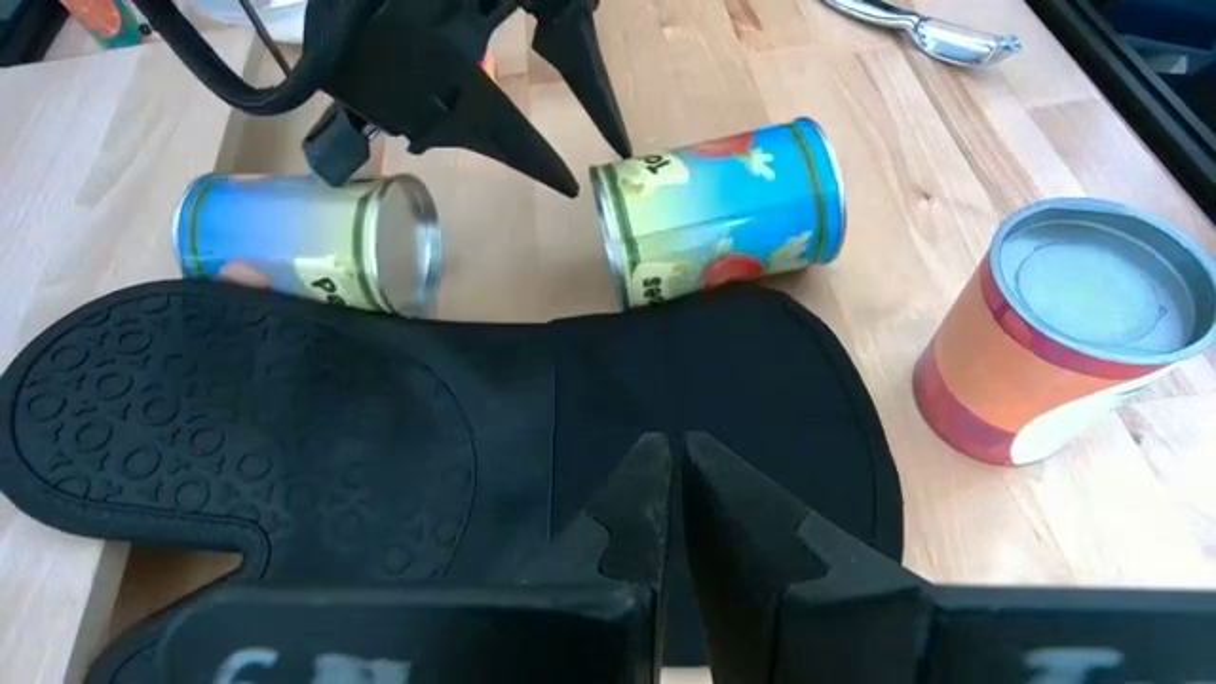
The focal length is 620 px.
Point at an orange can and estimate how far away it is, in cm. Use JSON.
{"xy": [1064, 323], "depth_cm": 19.1}
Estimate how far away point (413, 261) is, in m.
0.299
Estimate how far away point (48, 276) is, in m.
0.289
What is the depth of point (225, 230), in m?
0.268
